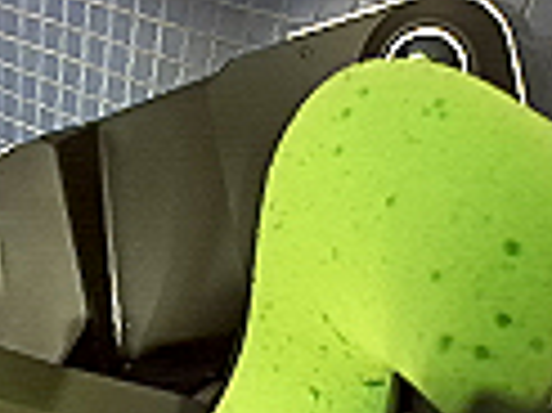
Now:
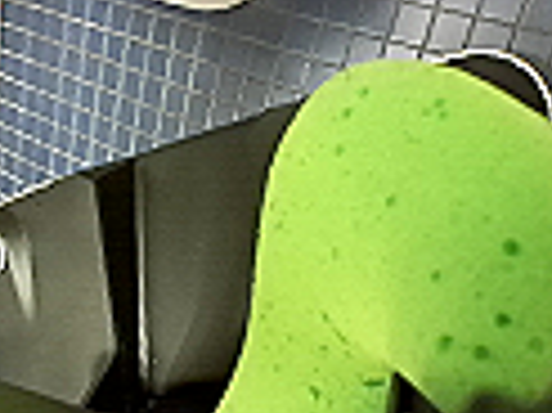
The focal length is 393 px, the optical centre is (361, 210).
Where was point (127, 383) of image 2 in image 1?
[101, 347]
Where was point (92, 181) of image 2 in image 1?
[52, 146]
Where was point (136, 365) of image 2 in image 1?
[110, 329]
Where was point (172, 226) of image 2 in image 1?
[139, 191]
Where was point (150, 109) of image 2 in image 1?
[118, 79]
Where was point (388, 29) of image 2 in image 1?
out of view
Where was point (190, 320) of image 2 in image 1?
[162, 284]
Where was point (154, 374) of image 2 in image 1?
[128, 338]
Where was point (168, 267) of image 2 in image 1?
[137, 231]
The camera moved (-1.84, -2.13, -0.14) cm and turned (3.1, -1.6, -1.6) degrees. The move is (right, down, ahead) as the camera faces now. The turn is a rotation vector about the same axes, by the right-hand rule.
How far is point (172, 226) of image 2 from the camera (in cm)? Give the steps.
Match in image 1: (139, 191)
Lens distortion: small
Corrected for the turn = (139, 191) rotated by (-3.1, 1.6, 1.6) degrees = (154, 206)
Shift in y = 206 − 226 = -20 px
Pixels from centre = 206 − 210 = -4 px
Depth = (focal length × move down − pixels from centre × move ahead) ÷ shift = (393 × (-2.13) − (-4) × (-0.14)) ÷ (-20) = (-837.09 − 0.56) ÷ (-20) = -837.65 ÷ (-20) = 41.9 cm
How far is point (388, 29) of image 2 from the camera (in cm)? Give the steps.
Match in image 1: out of view, so can't triangulate
Depth ≈ 55.4 cm
